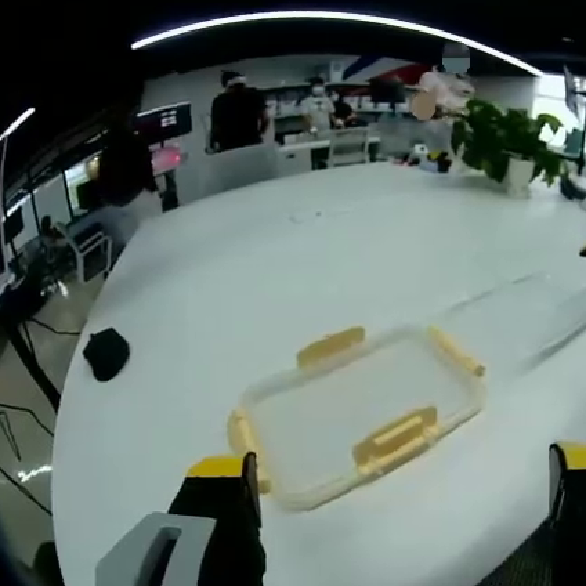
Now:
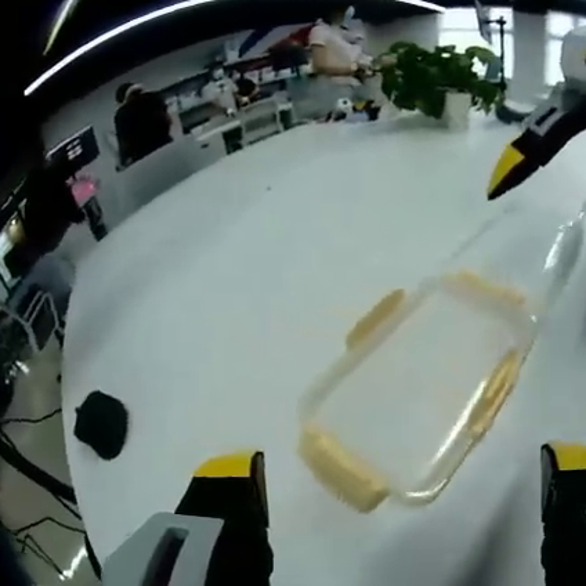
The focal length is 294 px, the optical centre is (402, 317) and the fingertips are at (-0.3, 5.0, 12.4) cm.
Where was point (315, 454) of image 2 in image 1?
[233, 431]
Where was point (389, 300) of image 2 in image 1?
[345, 334]
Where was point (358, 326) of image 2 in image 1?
[310, 349]
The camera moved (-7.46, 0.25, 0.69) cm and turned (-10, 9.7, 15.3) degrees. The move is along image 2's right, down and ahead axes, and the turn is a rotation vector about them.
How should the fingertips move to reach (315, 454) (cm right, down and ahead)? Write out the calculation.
Same point in image 1: (233, 431)
Lens distortion: too large to triangulate
Depth ≈ 16.2 cm
Right of the camera ≈ -5.4 cm
Down from the camera ≈ 8.4 cm
Offset = (right, down, depth) - fingertips = (-5.4, 8.4, 16.2) - (-0.3, 5.0, 12.4) = (-5.1, 3.4, 3.8) cm
If I closed now, would that point be between the fingertips? no
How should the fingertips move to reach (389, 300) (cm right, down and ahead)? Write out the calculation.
Same point in image 1: (345, 334)
Lens distortion: small
With the camera's turn undone = (345, 334) rotated by (10, -9.7, -15.3) degrees = (291, 305)
Disparity in x = 291 - 389 = -98 px
Pixels from centre = 291 - 402 = -111 px
Depth = (focal length * move right - pixels from centre * move ahead) / disparity = (294 * (-7.46) - (-111) * 0.69) / (-98) = (-2193.24 - (-76.59)) / (-98) = -2116.65 / (-98) = 21.6 cm
Right of the camera = (x - centre x) * depth / focal length = (389 - 402) * 21.6 / 294 = -1.0 cm
Down from the camera = (y - centre y) * depth / focal length = (300 - 317) * 21.6 / 294 = -1.2 cm
Offset = (right, down, depth) - fingertips = (-1.0, -1.2, 21.6) - (-0.3, 5.0, 12.4) = (-0.7, -6.2, 9.2) cm
If I closed now, would that point be between the fingertips? no
